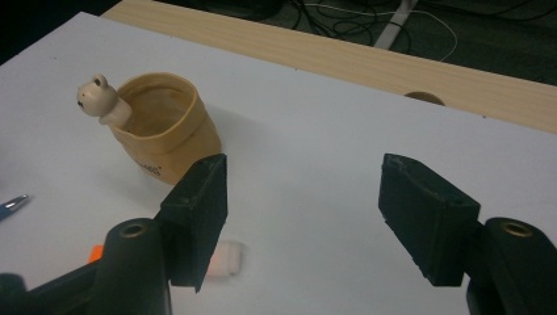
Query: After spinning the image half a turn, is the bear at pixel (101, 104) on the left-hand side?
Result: no
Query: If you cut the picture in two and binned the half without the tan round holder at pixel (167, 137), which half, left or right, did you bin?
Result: right
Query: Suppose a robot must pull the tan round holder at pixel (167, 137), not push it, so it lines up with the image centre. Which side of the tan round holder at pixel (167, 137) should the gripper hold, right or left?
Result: right
